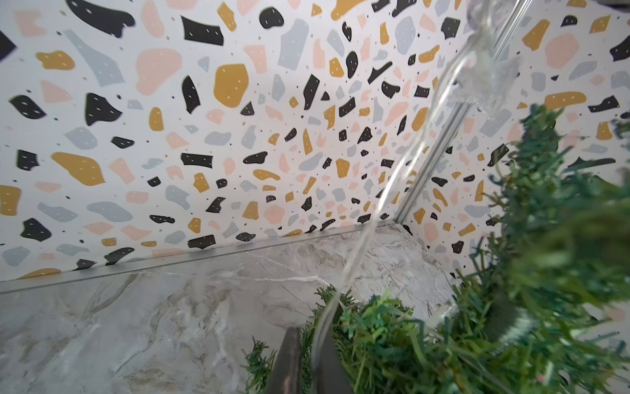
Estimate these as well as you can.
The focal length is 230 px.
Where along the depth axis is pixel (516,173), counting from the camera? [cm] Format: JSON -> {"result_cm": 9.6}
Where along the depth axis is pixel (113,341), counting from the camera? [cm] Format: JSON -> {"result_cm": 33.5}
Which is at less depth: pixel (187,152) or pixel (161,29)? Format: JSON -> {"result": "pixel (161,29)"}
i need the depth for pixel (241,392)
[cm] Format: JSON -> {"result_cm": 33.1}
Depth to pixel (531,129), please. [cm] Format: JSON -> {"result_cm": 9.7}
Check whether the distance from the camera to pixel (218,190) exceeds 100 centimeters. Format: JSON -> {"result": false}
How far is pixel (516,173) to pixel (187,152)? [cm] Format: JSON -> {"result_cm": 43.4}
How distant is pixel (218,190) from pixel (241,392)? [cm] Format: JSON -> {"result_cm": 32.6}
